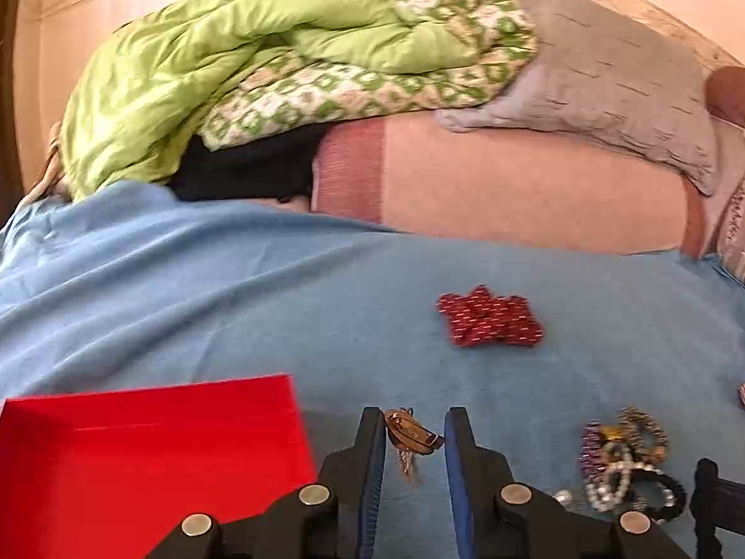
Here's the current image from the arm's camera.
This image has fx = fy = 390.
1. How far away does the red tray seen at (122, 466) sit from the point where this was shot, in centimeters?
approximately 18.7cm
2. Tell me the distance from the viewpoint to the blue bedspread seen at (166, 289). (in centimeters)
approximately 34.7cm
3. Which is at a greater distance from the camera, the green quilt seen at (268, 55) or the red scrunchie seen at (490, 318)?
the green quilt
